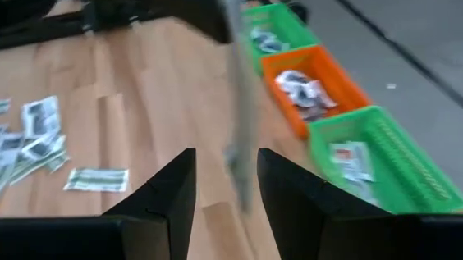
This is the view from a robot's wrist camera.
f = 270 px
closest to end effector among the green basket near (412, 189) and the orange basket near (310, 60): The green basket
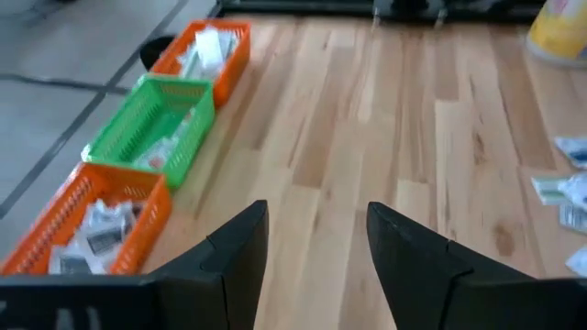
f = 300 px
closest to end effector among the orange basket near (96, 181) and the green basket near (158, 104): The orange basket
